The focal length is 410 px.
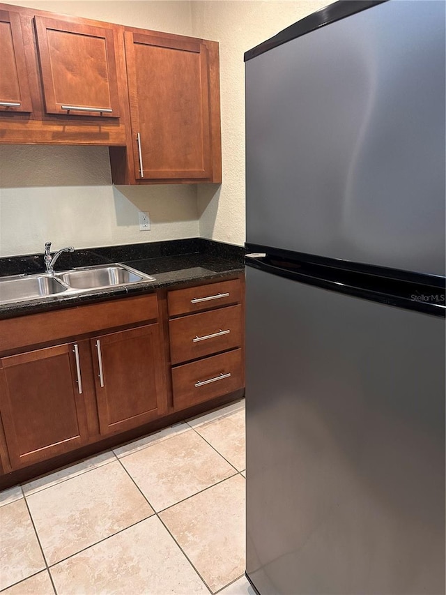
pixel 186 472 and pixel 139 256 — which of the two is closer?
pixel 186 472

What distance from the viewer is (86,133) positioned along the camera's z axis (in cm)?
201

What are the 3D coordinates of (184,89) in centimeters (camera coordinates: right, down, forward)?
(-22, -116, 227)

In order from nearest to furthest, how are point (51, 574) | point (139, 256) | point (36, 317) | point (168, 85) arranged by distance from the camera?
1. point (51, 574)
2. point (36, 317)
3. point (168, 85)
4. point (139, 256)

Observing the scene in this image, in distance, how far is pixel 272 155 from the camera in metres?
0.92

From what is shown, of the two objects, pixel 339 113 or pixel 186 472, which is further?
pixel 186 472

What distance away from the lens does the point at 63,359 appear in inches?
74.1

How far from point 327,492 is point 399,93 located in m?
0.82

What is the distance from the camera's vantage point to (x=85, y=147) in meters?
2.34

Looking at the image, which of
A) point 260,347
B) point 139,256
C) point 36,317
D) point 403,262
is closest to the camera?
point 403,262

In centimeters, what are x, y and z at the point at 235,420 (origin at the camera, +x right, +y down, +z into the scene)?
(8, 73, 240)

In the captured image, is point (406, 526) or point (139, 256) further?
point (139, 256)

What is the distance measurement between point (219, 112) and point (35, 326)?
5.29 ft

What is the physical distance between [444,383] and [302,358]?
33cm

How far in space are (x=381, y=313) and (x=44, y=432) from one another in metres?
1.74

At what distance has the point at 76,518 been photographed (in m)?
1.73

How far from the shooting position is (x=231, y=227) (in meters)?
2.58

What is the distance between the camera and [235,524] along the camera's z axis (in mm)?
1683

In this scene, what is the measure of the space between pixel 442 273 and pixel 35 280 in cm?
210

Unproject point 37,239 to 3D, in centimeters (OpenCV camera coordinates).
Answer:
(-105, -33, 230)

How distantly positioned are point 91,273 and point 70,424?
87 cm

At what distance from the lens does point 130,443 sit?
87.5 inches

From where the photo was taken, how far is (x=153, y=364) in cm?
216
